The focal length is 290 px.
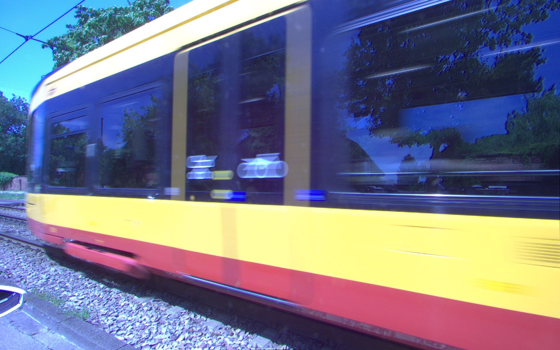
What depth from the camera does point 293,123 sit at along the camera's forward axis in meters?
2.38

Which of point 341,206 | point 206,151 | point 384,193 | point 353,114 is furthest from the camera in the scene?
point 353,114

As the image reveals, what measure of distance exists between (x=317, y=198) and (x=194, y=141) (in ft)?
4.76

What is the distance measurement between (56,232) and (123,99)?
8.98 ft

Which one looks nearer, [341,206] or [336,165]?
[341,206]

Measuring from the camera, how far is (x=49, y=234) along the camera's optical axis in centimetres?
501

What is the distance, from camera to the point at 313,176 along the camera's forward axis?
7.75 feet

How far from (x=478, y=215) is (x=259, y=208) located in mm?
1558

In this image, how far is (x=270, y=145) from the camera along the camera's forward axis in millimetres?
2408

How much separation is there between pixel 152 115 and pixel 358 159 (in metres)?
2.44

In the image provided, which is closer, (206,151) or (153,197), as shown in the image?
(206,151)

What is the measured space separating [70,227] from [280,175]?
159 inches

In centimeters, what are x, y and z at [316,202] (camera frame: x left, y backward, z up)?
(-28, -221, -17)

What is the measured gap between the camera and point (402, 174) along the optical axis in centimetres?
192

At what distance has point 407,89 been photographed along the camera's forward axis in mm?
1855

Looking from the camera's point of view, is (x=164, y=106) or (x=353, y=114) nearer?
(x=164, y=106)

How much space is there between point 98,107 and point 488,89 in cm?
517

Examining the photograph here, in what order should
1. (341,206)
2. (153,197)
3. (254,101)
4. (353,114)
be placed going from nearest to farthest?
(341,206)
(254,101)
(153,197)
(353,114)

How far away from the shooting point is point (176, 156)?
3453 mm

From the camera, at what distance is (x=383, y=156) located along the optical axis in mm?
2112

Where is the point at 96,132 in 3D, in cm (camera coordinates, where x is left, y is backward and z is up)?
(289, -451, 73)

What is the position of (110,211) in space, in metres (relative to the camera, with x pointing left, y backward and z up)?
(2.27, -3.83, -0.41)

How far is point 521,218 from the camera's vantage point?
5.04 ft
